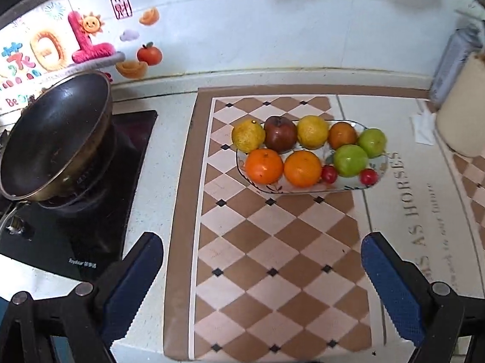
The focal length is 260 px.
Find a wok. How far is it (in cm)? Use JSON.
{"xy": [57, 135], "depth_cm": 45.5}
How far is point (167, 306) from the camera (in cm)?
33.4
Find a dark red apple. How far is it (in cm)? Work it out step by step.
Location: (281, 131)
Opposite edges: (266, 134), (296, 134)
Apparent size = 296 - 266 = 30 px
Real size ≈ 5.4 cm
Distance = focal length · real size / apparent size = 260 · 5.4 / 30 = 46.8 cm
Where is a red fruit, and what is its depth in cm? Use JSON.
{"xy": [328, 175], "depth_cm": 42.4}
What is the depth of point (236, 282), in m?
0.359
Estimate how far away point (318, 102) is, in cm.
57.2
